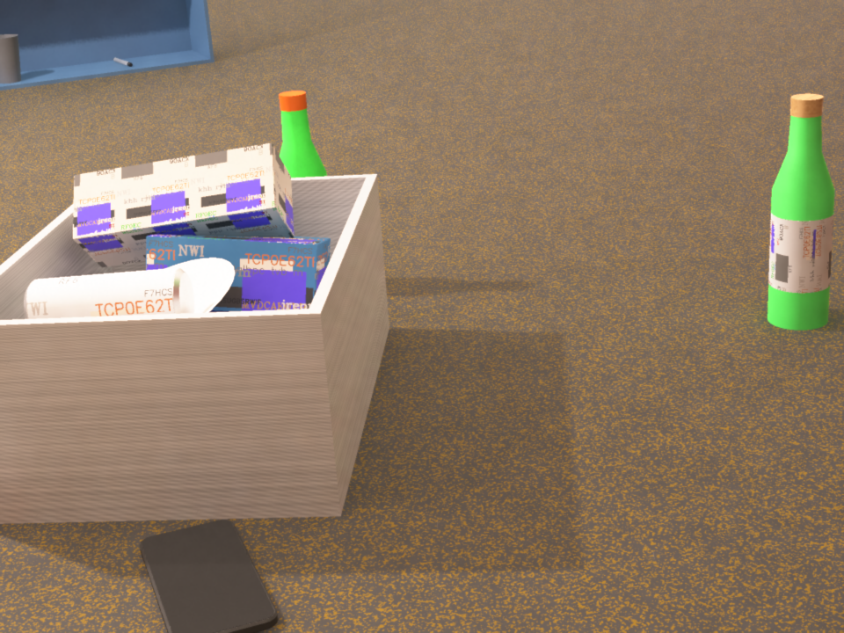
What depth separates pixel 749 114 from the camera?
220.3 centimetres

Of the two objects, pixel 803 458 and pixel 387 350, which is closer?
pixel 803 458

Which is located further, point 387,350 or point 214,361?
point 387,350

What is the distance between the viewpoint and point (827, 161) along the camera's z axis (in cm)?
188.1

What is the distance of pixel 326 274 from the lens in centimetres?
101.1

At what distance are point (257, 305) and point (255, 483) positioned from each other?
9.62 inches

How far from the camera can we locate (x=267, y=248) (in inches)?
46.30

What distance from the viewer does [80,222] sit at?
120.7cm

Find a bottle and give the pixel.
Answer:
(802,224)

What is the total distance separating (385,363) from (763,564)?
19.24 inches

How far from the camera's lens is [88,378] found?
3.157 feet

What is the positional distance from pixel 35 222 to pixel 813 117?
1134 millimetres

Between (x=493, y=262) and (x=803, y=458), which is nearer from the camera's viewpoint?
(x=803, y=458)

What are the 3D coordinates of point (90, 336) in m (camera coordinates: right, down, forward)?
(-0.249, 0.015, 0.949)

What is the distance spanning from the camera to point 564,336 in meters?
1.31

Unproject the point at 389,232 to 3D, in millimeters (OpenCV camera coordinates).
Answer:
(-43, -112, 1689)

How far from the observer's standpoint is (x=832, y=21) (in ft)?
10.14

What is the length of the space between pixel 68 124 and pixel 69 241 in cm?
137.6
